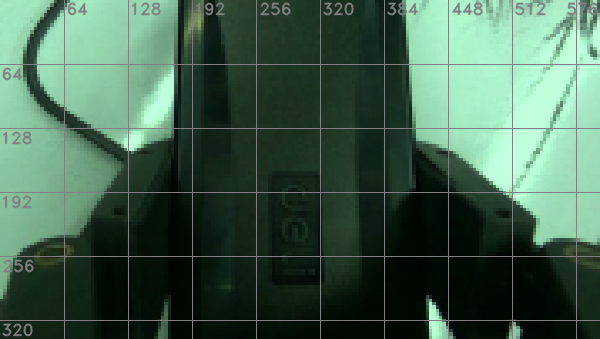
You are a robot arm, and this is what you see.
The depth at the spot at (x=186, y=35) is three inches.
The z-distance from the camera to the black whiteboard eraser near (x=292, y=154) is three inches.
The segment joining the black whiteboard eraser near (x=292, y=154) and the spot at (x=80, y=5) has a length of four inches.
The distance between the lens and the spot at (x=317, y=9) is three inches.
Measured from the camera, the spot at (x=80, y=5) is five inches away.
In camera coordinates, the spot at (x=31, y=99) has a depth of five inches.
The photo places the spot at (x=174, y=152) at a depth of three inches.
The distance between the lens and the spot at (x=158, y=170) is three inches.
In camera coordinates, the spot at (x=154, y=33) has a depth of five inches.
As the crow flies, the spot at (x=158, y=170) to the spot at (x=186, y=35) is one inch.
